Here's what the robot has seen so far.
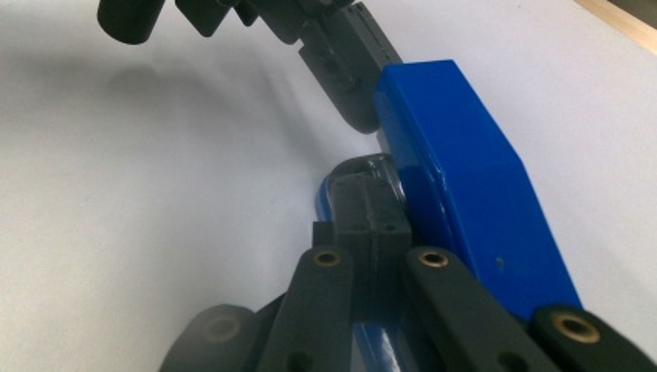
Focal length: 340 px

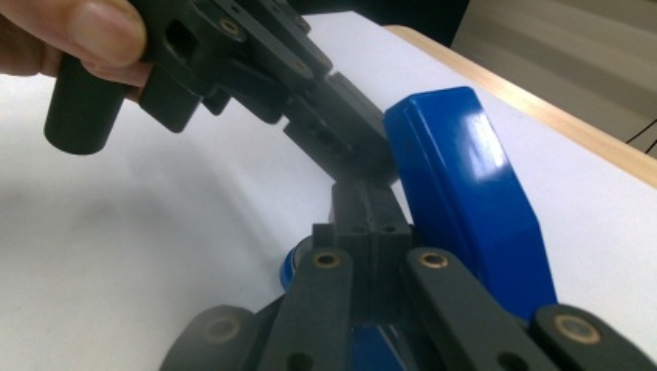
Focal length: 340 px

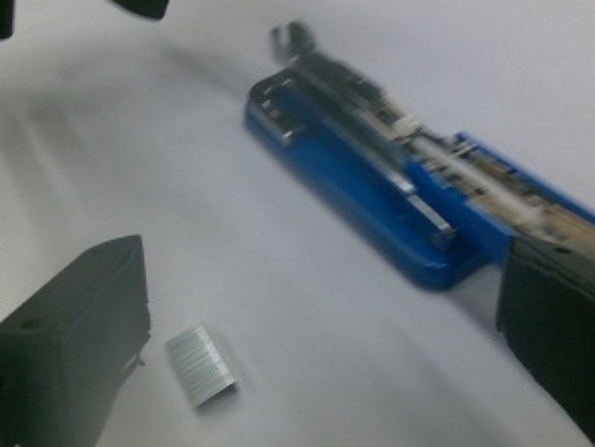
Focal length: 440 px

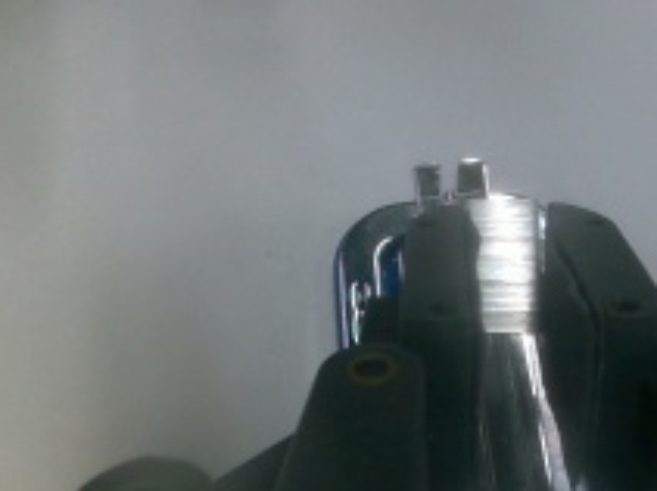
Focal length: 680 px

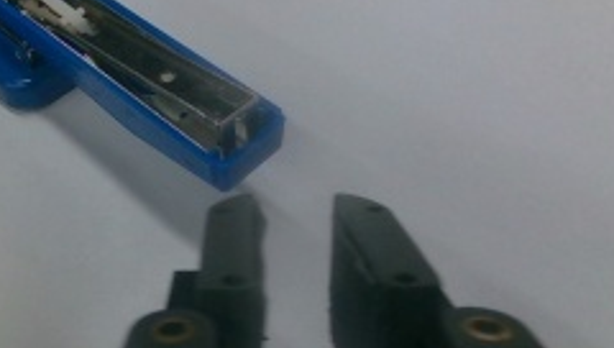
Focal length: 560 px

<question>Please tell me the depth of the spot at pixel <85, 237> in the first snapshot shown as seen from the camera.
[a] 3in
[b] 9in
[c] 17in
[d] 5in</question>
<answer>[d] 5in</answer>
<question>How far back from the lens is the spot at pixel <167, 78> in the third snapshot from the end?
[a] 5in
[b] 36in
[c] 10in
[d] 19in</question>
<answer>[c] 10in</answer>
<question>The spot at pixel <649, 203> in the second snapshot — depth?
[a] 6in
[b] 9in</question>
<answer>[b] 9in</answer>
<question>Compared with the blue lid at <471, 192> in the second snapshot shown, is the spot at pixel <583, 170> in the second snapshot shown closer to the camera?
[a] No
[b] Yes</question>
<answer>[a] No</answer>
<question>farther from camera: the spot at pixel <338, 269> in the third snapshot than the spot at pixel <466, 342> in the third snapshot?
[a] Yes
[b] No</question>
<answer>[a] Yes</answer>
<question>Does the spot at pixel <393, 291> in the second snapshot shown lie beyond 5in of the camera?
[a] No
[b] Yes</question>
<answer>[a] No</answer>
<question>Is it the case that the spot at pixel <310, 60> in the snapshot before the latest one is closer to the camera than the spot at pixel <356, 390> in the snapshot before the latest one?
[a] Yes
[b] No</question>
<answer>[b] No</answer>
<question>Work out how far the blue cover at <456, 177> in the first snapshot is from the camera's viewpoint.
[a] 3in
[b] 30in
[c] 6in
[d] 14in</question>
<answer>[a] 3in</answer>
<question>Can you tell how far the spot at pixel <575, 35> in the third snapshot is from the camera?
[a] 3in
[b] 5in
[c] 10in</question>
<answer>[c] 10in</answer>
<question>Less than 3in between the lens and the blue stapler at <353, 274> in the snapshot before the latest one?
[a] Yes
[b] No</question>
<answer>[b] No</answer>
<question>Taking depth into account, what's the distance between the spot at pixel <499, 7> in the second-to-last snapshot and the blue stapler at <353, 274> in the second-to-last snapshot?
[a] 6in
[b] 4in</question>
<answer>[b] 4in</answer>
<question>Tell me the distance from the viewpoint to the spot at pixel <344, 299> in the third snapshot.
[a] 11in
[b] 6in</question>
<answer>[b] 6in</answer>
